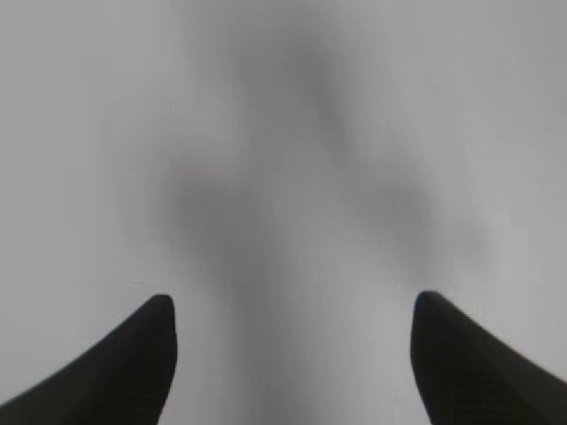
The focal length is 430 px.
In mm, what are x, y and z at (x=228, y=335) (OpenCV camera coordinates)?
(-27, 66, 210)

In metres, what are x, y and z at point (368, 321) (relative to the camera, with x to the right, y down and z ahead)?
(0.038, 0.055, 0.194)

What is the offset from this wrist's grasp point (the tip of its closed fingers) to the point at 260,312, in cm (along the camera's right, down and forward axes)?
(-1.3, 1.9, 8.6)

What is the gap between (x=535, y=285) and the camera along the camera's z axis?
17.7cm

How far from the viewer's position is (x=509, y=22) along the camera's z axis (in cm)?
17.5

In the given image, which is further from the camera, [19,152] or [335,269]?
[19,152]

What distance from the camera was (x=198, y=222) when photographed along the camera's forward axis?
0.692 feet

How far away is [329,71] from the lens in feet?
0.633

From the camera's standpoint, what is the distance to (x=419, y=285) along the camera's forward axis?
0.616ft

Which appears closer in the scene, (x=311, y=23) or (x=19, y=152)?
(x=311, y=23)

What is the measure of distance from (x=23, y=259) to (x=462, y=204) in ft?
0.731

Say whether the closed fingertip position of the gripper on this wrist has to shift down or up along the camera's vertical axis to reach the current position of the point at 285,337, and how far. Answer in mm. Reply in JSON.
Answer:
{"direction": "down", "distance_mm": 30}

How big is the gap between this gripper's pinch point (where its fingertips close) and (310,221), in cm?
8.2

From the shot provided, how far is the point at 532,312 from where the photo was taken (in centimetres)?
17.8

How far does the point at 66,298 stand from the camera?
23.1cm

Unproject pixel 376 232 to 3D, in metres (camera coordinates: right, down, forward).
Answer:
(0.041, 0.015, 0.191)

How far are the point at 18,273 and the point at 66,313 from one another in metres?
0.036

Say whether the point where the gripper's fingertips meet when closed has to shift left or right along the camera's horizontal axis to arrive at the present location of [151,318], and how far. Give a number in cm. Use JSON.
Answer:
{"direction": "left", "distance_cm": 3.3}

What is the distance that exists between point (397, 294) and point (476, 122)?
0.079m

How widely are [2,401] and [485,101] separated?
0.293 metres

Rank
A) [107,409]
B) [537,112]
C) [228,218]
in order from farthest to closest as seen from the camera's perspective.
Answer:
[228,218] → [537,112] → [107,409]

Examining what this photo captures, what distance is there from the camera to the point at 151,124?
0.215m

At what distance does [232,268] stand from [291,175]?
2.09 inches

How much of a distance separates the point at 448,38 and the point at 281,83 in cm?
7.2

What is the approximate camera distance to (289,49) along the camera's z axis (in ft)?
0.647

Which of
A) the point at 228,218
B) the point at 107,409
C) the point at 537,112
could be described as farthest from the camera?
the point at 228,218

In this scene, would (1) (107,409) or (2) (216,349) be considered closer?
(1) (107,409)
